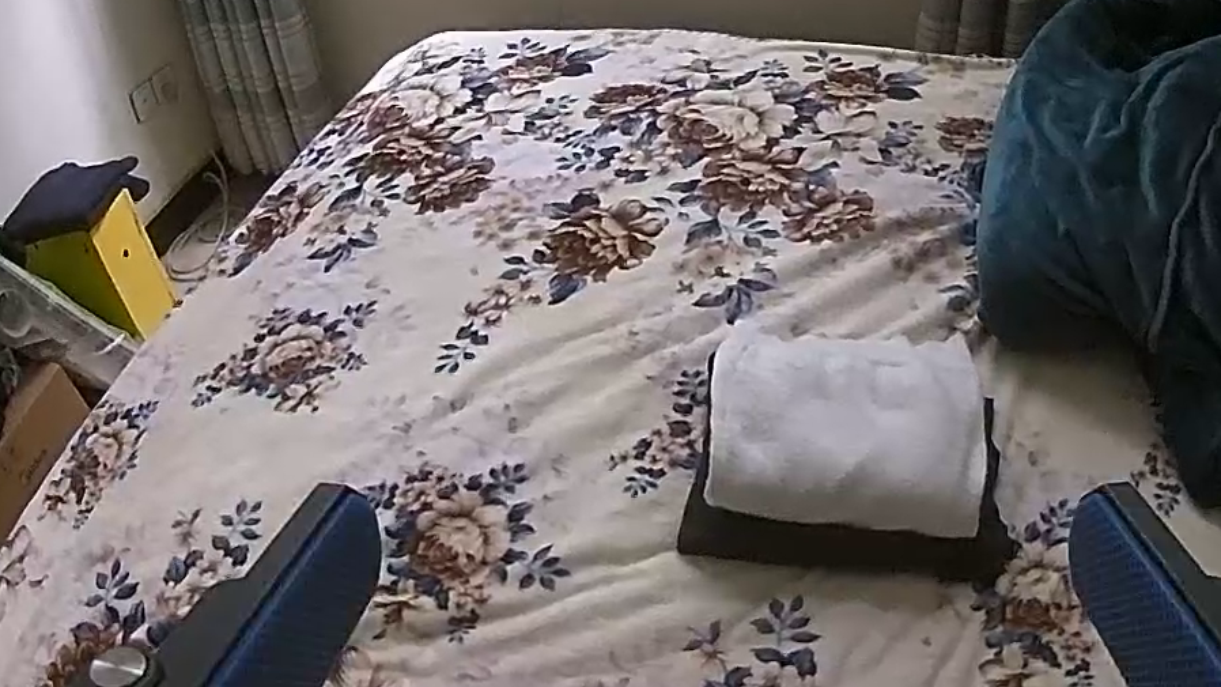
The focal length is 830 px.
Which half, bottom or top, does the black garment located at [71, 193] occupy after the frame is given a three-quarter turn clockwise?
bottom
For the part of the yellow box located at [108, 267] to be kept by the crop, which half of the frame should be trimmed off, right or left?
right
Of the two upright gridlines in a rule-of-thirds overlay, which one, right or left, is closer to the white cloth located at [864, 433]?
right
